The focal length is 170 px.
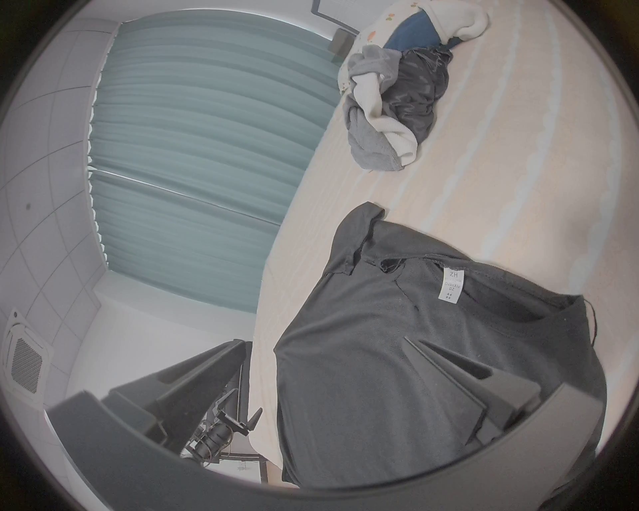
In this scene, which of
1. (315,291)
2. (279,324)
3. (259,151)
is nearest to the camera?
(315,291)

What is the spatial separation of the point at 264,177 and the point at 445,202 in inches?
60.59

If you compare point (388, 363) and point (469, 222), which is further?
point (388, 363)

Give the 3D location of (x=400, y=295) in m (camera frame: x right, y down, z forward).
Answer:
(0.095, 0.046, 0.187)

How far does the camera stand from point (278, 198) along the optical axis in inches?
61.39

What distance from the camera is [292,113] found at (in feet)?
3.673

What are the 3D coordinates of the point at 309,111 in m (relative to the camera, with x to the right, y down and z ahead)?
(-0.074, -1.145, 1.129)

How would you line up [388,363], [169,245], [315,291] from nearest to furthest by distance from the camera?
1. [388,363]
2. [315,291]
3. [169,245]

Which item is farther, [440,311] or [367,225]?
[367,225]

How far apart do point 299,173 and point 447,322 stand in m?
1.557

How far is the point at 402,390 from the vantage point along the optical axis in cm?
14.0

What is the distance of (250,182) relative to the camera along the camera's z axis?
1419mm

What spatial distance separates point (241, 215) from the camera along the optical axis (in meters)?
1.596

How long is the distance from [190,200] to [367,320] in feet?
6.161

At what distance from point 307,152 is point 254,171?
0.490 meters

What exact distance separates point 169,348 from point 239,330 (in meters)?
1.106

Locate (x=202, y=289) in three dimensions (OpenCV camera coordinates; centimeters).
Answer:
(-164.0, 47.8, 213.8)

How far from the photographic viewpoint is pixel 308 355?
0.340 m

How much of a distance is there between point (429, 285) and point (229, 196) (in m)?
1.721

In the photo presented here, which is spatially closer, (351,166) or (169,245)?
(351,166)

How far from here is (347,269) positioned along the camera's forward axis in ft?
0.982

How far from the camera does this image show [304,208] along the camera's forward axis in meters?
0.803

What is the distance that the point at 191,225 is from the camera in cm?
156.3
